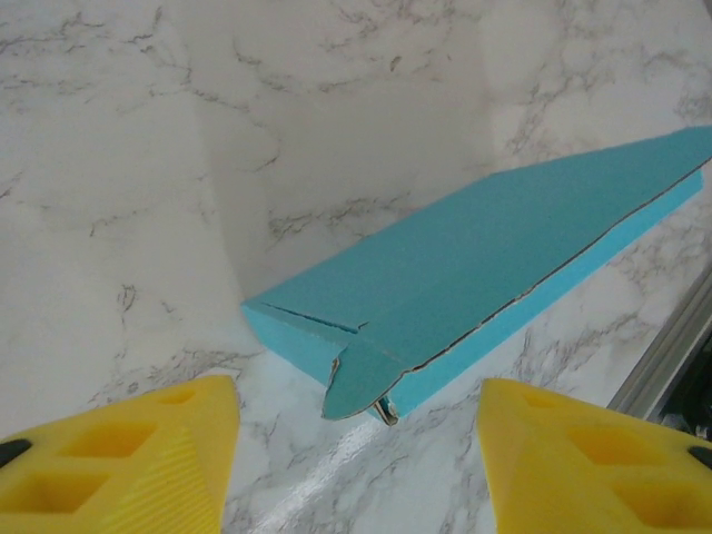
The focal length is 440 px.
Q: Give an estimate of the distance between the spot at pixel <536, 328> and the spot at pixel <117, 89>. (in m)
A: 0.310 metres
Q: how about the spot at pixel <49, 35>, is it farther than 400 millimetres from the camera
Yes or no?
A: No
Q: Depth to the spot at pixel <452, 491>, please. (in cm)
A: 27.9 centimetres
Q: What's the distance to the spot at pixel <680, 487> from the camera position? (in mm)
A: 57 millimetres
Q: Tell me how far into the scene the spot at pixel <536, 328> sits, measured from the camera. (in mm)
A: 323 millimetres
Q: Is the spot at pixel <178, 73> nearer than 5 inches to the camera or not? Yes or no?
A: No
